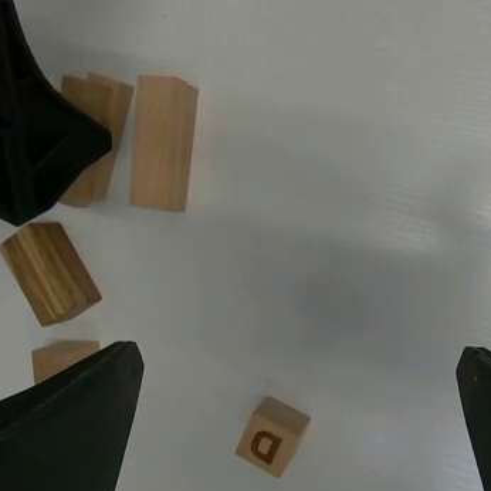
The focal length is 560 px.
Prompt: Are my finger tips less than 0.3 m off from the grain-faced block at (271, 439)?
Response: Yes.

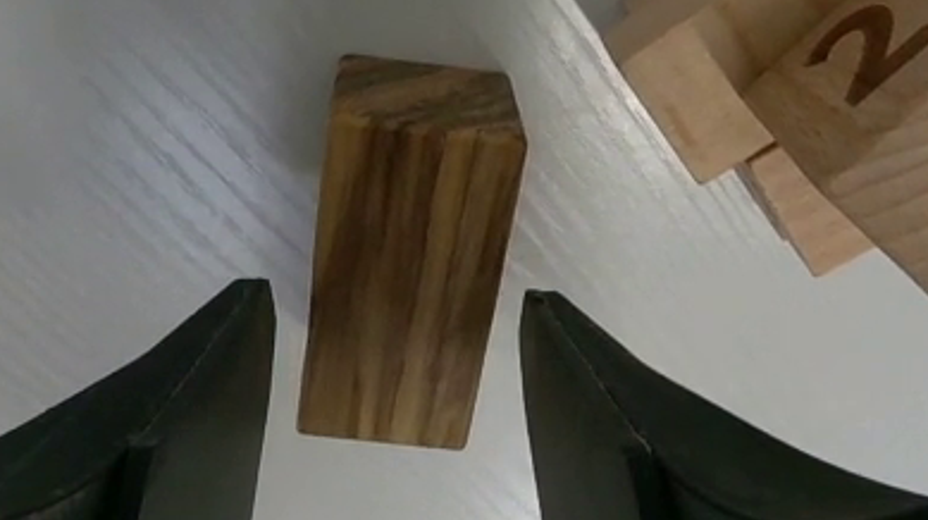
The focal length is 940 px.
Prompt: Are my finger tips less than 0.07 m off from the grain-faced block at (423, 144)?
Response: Yes.

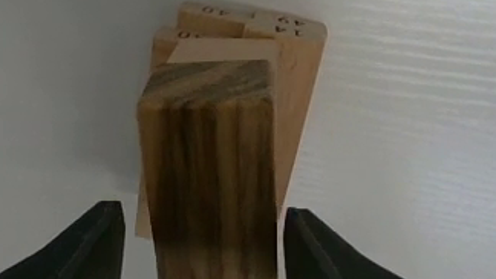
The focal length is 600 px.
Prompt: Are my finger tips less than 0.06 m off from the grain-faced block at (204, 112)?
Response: Yes.

